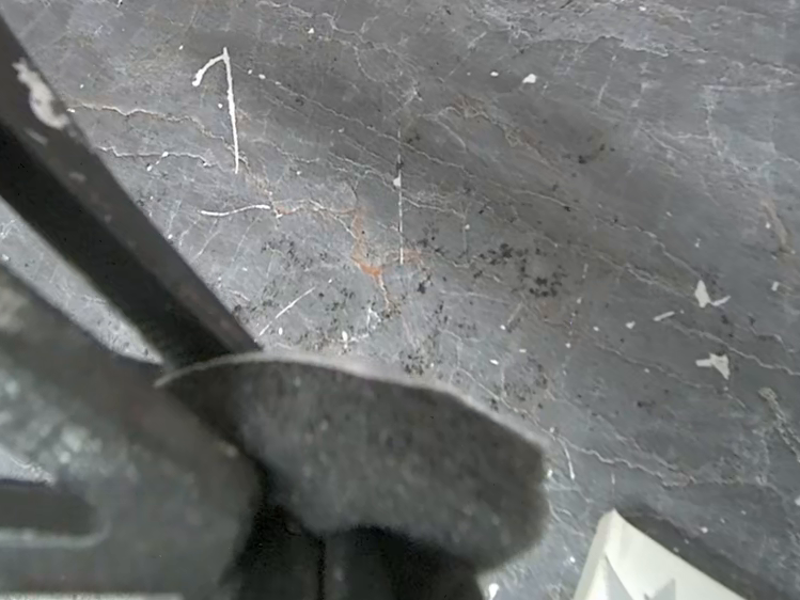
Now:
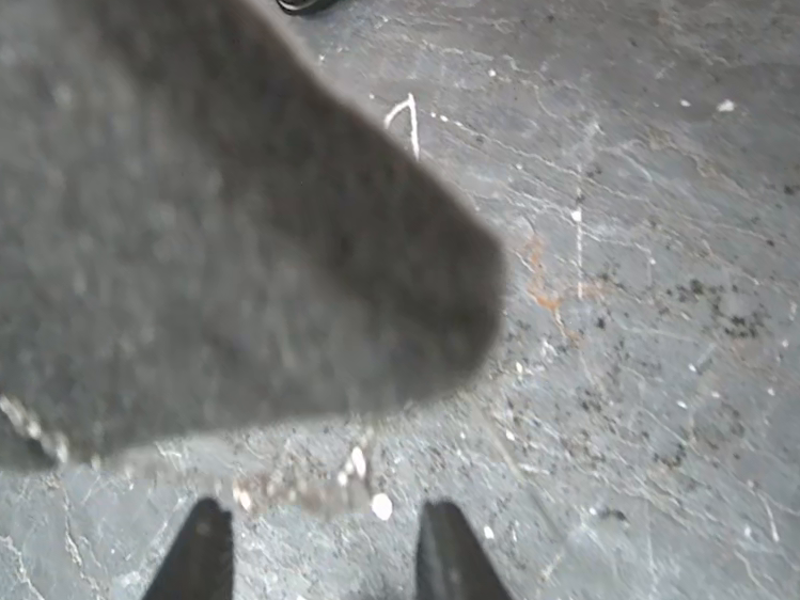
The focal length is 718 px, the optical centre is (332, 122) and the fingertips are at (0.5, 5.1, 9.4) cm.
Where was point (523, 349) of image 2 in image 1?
[348, 317]
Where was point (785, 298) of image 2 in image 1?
[579, 259]
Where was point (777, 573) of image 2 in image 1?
[573, 508]
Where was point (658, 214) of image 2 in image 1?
[472, 181]
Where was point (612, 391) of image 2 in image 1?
[432, 353]
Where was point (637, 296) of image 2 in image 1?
[453, 260]
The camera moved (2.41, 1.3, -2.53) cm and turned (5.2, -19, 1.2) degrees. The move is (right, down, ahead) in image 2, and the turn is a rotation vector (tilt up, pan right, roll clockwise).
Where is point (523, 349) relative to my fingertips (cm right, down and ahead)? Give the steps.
Match in image 1: (348, 317)
Lens distortion: small
With the camera's turn undone = (348, 317) rotated by (-5.2, 19, -1.2) degrees = (607, 402)
Parallax in x = 607 - 523 = 84 px
Pixels from centre = 607 - 332 = 275 px
Depth = (focal length · move right - pixels from centre · move ahead) / parallax = (718 · 2.41 - 275 · (-2.53)) / 84 = (1730.38 - (-695.75)) / 84 = 2426.13 / 84 = 28.9 cm
Right of the camera ≈ 7.7 cm
Down from the camera ≈ 8.6 cm
From the fingertips = (right, down, depth) - fingertips = (7.7, 8.6, 28.9) - (0.5, 5.1, 9.4) = (7.2, 3.5, 19.5) cm
Between the fingers? no
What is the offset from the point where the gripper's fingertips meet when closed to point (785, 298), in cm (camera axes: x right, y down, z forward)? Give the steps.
Match in image 1: (579, 259)
Lens distortion: small
With the camera's turn undone = (579, 259) rotated by (-5.2, 19, -1.2) degrees = (909, 355)
Parallax in x = 909 - 785 = 124 px
Pixels from centre = 909 - 332 = 577 px
Depth = (focal length · move right - pixels from centre · move ahead) / parallax = (718 · 2.41 - 577 · (-2.53)) / 124 = (1730.38 - (-1459.81)) / 124 = 3190.19 / 124 = 25.7 cm
Right of the camera ≈ 16.3 cm
Down from the camera ≈ 5.9 cm
From the fingertips = (right, down, depth) - fingertips = (16.3, 5.9, 25.7) - (0.5, 5.1, 9.4) = (15.8, 0.8, 16.3) cm
Between the fingers? no
